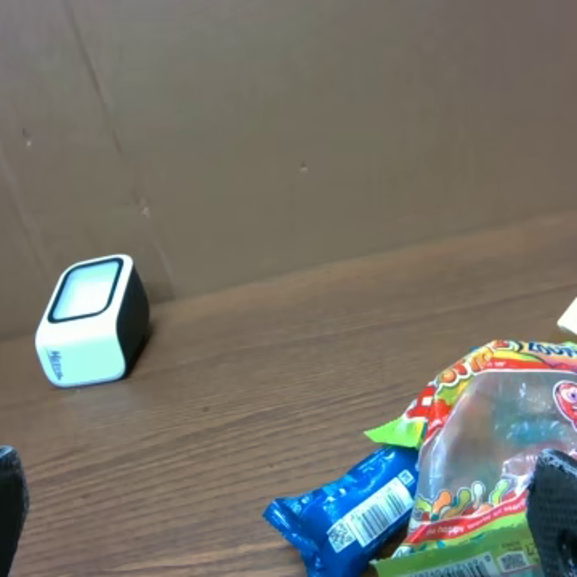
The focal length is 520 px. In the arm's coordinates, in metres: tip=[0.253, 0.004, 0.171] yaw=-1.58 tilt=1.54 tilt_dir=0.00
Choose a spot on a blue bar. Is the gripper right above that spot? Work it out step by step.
Blue bar: pixel (351, 513)
Going straight down, the gripper lands: below the image
Offset right in the image: about 0.001 m
Offset up in the image: about 0.112 m
Image right, in the arm's axes = (cos(yaw), sin(yaw)) = (cos(-1.58), sin(-1.58)) = (-0.009, -1.000)
Image up, in the arm's axes = (-sin(yaw), cos(yaw)) = (1.000, -0.009)
Move = offset right * image right + offset up * image up = 0.001 * (-0.009, -1.000) + 0.112 * (1.000, -0.009) = (0.112, -0.002) m
Target = tip + move = (0.253, 0.004) + (0.112, -0.002) = (0.365, 0.002) m
Distance to move = sqrt(0.112^2 + (-0.002)^2) = 0.112 m
Lined up (within 0.02 m)? 0.112 >= 0.02, so no
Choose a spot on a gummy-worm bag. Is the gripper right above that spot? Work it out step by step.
Gummy-worm bag: pixel (520, 433)
Going straight down, the gripper lands: below the image
Offset right in the image: about 0.086 m
Offset up in the image: about 0.114 m
Image right, in the arm's axes = (cos(yaw), sin(yaw)) = (cos(-1.58), sin(-1.58)) = (-0.009, -1.000)
Image up, in the arm's axes = (-sin(yaw), cos(yaw)) = (1.000, -0.009)
Move = offset right * image right + offset up * image up = 0.086 * (-0.009, -1.000) + 0.114 * (1.000, -0.009) = (0.113, -0.087) m
Target = tip + move = (0.253, 0.004) + (0.113, -0.087) = (0.366, -0.083) m
Distance to move = sqrt(0.113^2 + (-0.087)^2) = 0.143 m
Lined up (within 0.02 m)? 0.143 >= 0.02, so no
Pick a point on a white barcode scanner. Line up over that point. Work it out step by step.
White barcode scanner: pixel (90, 322)
Going straight down, the gripper lands: below the image
Offset right in the image: about -0.217 m
Offset up in the image: about 0.362 m
Image right, in the arm's axes = (cos(yaw), sin(yaw)) = (cos(-1.58), sin(-1.58)) = (-0.009, -1.000)
Image up, in the arm's axes = (-sin(yaw), cos(yaw)) = (1.000, -0.009)
Move = offset right * image right + offset up * image up = -0.217 * (-0.009, -1.000) + 0.362 * (1.000, -0.009) = (0.364, 0.214) m
Target = tip + move = (0.253, 0.004) + (0.364, 0.214) = (0.617, 0.218) m
Distance to move = sqrt(0.364^2 + 0.214^2) = 0.422 m
Lined up before moving (within 0.02 m)? 0.422 >= 0.02, so no
